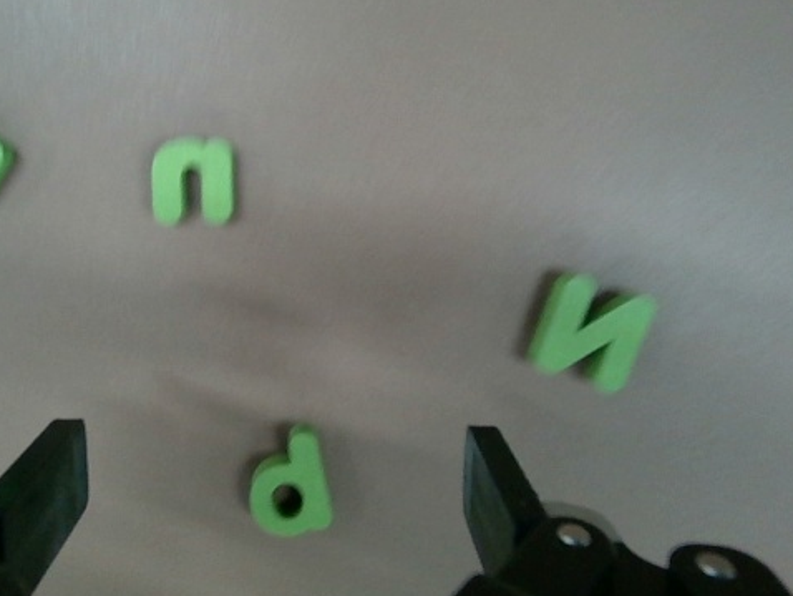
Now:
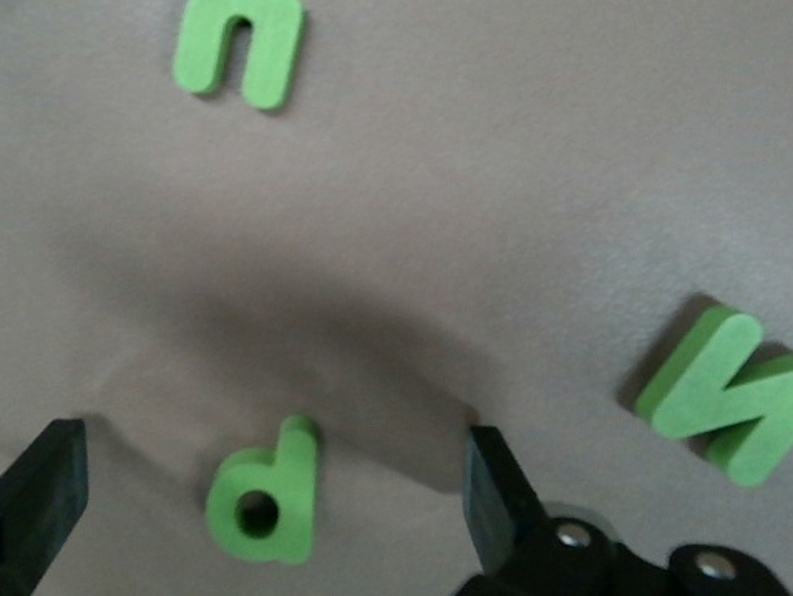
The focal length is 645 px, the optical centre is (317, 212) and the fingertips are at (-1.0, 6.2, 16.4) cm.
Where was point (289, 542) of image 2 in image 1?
[314, 514]
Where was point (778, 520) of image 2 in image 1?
[646, 411]
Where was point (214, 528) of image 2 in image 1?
[259, 519]
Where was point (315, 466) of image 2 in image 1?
[320, 456]
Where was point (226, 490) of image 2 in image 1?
[261, 490]
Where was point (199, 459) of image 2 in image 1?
[237, 470]
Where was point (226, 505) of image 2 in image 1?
[264, 501]
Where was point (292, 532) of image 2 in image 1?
[315, 507]
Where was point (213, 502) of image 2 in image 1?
[254, 500]
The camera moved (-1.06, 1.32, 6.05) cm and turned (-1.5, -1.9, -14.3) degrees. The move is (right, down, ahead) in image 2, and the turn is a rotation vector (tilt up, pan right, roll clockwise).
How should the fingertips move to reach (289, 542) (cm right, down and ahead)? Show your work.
Match in image 1: (314, 514)
Lens distortion: small
Without the rotation = (314, 514) rotated by (1.5, 1.9, 14.3) degrees = (264, 486)
Disparity in y = 486 − 542 = -56 px
Pixels from centre = 486 − 212 = 274 px
Depth = (focal length × move down − pixels from centre × move ahead) ÷ disparity = (645 × 1.32 − 274 × 6.05) ÷ (-56) = (851.4 − 1657.7) ÷ (-56) = -806.3 ÷ (-56) = 14.4 cm
Right of the camera = (x − centre x) × depth ÷ focal length = (289 − 317) × 14.4 ÷ 645 = -0.6 cm
Down from the camera = (y − centre y) × depth ÷ focal length = (542 − 212) × 14.4 ÷ 645 = 7.4 cm
Offset = (right, down, depth) − fingertips = (-0.6, 7.4, 14.4) − (-1.0, 6.2, 16.4) = (0.4, 1.2, -2.0) cm
Between the fingers? maybe
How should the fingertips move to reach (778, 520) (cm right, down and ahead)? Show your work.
Match in image 1: (646, 411)
Lens distortion: small
Without the rotation = (646, 411) rotated by (1.5, 1.9, 14.3) degrees = (612, 474)
Disparity in x = 612 − 778 = -166 px
Pixels from centre = 612 − 317 = 295 px
Depth = (focal length × move right − pixels from centre × move ahead) ÷ disparity = (645 × (-1.06) − 295 × 6.05) ÷ (-166) = (-683.7 − 1784.75) ÷ (-166) = -2468.45 ÷ (-166) = 14.9 cm
Right of the camera = (x − centre x) × depth ÷ focal length = (778 − 317) × 14.9 ÷ 645 = 10.6 cm
Down from the camera = (y − centre y) × depth ÷ focal length = (520 − 212) × 14.9 ÷ 645 = 7.1 cm
Offset = (right, down, depth) − fingertips = (10.6, 7.1, 14.9) − (-1.0, 6.2, 16.4) = (11.6, 0.9, -1.5) cm
Between the fingers? no
